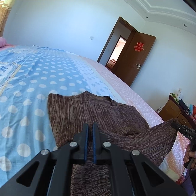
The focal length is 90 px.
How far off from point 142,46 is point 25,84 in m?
2.829

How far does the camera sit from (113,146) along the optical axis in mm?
77

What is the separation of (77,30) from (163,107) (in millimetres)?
2400

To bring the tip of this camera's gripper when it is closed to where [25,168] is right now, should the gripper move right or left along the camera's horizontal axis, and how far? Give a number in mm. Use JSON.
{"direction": "left", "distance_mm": 42}

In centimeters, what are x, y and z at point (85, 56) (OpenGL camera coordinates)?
(-30.3, 107.9, -222.7)

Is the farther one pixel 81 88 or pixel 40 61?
pixel 40 61

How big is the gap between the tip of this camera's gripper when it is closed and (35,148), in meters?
0.126

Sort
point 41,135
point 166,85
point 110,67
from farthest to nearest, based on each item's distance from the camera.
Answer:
point 110,67
point 166,85
point 41,135

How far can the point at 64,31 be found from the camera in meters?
1.590

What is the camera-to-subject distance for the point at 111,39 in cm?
367.1

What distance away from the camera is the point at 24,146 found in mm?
119

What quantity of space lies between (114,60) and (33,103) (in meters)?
4.767

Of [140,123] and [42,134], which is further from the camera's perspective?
[140,123]

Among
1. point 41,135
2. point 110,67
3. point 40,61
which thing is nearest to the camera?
point 41,135

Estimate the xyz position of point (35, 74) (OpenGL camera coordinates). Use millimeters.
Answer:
(-289, 114, -348)

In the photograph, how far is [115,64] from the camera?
3.008 m

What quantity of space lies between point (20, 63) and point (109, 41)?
167.93 inches

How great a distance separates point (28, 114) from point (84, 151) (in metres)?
0.199

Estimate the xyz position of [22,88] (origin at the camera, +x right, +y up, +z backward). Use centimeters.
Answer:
(-26.2, 3.9, -24.1)

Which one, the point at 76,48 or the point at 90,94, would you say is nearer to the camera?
the point at 90,94

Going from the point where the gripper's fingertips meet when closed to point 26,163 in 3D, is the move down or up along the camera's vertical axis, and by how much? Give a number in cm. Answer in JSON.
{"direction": "down", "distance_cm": 7.5}

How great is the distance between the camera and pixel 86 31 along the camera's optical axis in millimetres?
1821

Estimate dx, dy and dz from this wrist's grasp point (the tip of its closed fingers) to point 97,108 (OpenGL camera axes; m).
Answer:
(0.008, 0.005, -0.202)

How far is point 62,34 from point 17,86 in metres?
2.049

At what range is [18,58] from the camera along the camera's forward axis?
386 millimetres

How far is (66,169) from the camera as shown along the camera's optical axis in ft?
0.153

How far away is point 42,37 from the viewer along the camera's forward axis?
143.9cm
